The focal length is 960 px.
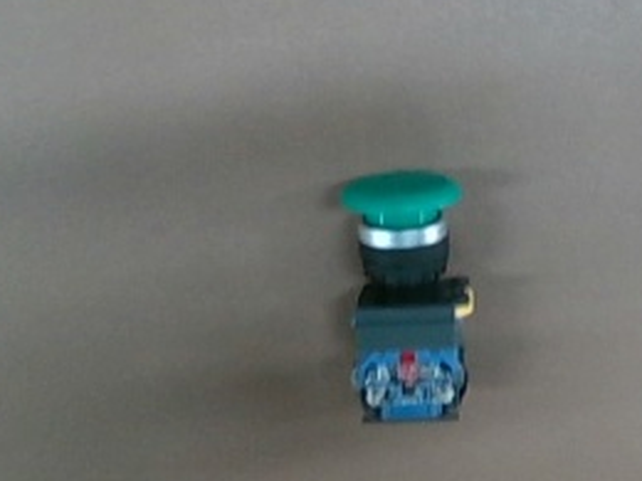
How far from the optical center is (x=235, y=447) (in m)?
0.362

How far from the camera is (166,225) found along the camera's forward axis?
34.5 centimetres

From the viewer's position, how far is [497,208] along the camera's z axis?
12.83 inches

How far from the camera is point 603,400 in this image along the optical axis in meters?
0.337

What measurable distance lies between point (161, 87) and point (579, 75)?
140 mm

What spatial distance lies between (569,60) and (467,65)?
0.034 metres

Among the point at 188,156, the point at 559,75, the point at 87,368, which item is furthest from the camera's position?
the point at 87,368

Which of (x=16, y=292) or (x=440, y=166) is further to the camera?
(x=16, y=292)

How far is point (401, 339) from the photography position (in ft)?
1.025

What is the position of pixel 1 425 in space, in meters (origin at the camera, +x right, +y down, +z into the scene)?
(-0.114, 0.067, 0.373)

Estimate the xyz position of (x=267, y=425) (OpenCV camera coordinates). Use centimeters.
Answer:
(-1.8, 6.7, 35.8)

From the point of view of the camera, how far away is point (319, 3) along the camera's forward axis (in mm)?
318

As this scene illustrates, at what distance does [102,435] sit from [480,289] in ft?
0.486

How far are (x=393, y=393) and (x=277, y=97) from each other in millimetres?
106

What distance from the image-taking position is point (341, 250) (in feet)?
1.107

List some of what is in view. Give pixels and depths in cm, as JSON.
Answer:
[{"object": "button", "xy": [408, 307], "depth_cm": 31.1}]

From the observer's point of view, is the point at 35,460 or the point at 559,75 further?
the point at 35,460

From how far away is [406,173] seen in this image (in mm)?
326
